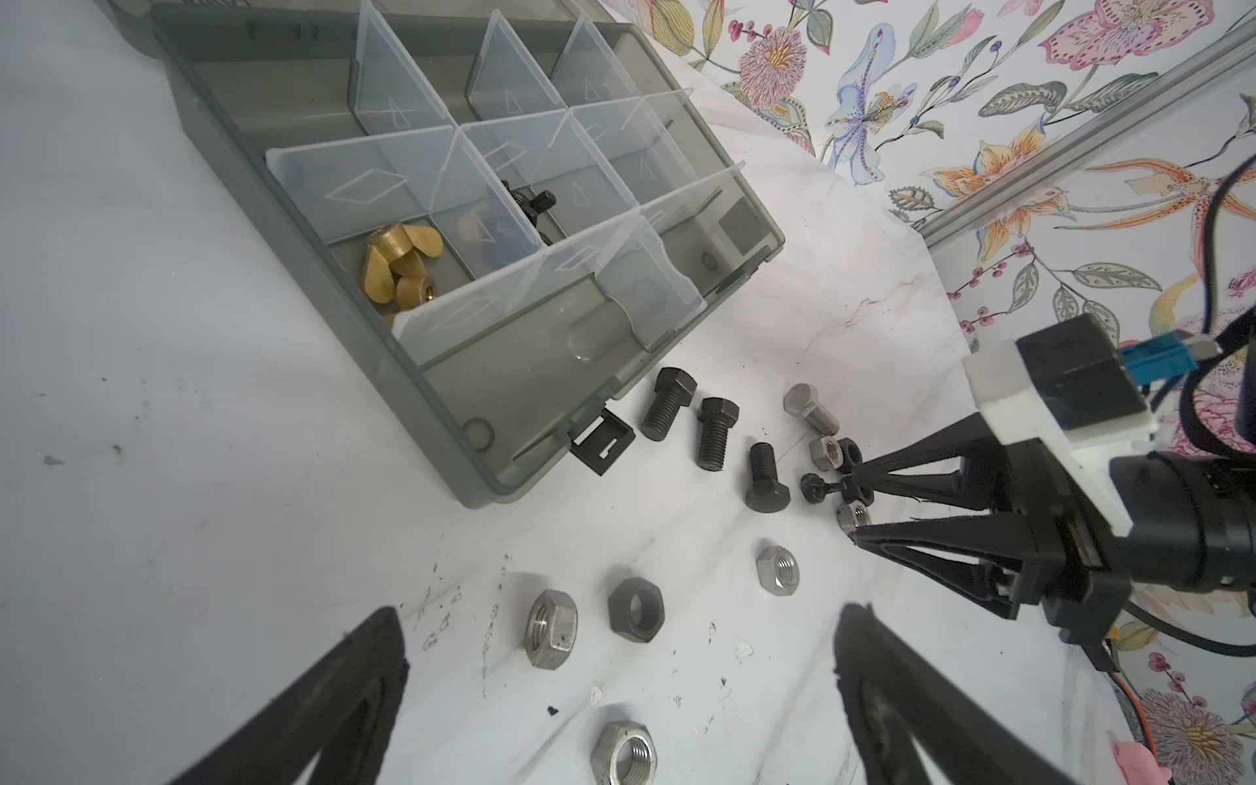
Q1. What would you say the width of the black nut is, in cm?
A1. ~2.7 centimetres

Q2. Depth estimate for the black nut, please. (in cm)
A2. ~20.5 centimetres

